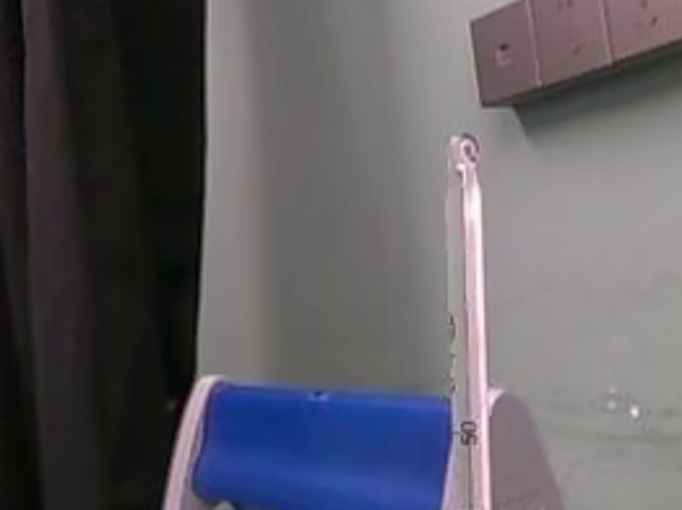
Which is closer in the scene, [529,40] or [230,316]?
[529,40]

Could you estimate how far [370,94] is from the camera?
3.917ft

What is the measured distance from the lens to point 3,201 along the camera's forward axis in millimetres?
1130

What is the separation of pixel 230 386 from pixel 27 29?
0.579 m

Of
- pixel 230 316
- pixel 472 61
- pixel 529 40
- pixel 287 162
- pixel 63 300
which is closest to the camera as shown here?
pixel 529 40

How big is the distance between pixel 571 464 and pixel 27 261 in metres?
0.596

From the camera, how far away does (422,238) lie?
3.700 ft

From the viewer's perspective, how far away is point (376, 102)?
1184 mm

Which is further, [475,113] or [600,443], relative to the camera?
[475,113]

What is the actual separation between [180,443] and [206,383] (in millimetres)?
41

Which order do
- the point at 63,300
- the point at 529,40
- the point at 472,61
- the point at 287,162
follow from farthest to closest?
the point at 287,162 → the point at 63,300 → the point at 472,61 → the point at 529,40

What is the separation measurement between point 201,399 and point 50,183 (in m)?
0.456

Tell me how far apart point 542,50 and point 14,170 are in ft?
1.914

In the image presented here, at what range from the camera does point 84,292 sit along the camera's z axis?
1055 mm

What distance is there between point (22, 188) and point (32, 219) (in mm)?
66

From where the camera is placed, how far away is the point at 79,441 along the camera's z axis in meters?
1.040

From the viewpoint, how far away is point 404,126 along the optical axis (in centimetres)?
114.2

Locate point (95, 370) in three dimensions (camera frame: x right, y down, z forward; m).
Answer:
(-0.244, 0.114, 1.051)

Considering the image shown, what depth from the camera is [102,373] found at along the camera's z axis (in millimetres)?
1060

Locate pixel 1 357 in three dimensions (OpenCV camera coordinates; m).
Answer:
(-0.367, 0.110, 1.145)

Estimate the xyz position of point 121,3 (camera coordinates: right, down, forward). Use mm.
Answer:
(-288, -332, 1348)

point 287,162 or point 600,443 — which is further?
point 287,162

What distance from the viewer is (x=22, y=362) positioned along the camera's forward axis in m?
1.131
